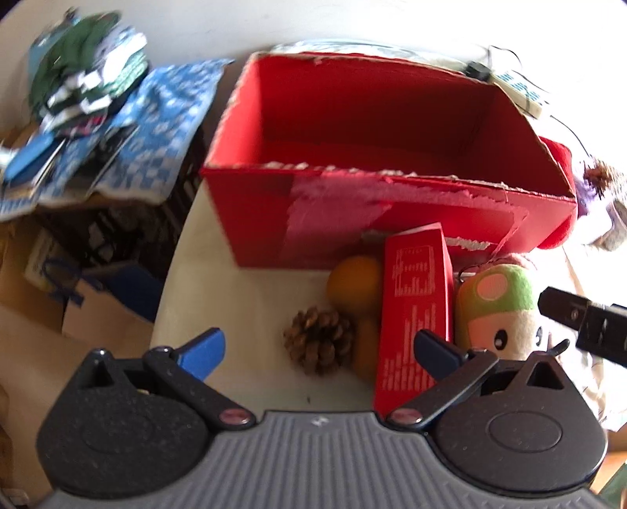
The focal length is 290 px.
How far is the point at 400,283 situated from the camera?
0.189 meters

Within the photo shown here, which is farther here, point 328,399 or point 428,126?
point 428,126

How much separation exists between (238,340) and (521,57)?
0.864m

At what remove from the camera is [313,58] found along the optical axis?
246 mm

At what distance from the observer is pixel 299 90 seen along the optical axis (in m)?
0.281

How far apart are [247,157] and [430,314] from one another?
216 millimetres

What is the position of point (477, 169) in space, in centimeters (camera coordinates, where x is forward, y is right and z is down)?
(31.9, 19.5, -11.5)

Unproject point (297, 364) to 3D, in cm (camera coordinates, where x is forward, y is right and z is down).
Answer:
(23.0, -2.1, 8.5)

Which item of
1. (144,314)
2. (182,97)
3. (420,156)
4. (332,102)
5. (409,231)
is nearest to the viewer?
(409,231)

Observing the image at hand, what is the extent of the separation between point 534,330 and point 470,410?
14.5cm

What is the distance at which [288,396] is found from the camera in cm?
21.7

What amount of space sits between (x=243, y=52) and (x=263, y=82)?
442 millimetres

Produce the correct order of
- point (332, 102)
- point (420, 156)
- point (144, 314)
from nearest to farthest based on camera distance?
point (332, 102) < point (420, 156) < point (144, 314)

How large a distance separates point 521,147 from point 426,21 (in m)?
0.487

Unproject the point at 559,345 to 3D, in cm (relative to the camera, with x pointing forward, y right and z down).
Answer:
(17.2, 19.2, 6.9)

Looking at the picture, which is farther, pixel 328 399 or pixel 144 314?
pixel 144 314

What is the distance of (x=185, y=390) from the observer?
6.7cm

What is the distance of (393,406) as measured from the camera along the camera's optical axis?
5.90 inches

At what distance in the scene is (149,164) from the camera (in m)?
0.345

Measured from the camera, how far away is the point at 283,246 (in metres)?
0.232

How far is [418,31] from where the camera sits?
0.490 m

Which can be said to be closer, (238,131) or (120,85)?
(238,131)

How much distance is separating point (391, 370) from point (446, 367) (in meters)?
0.073
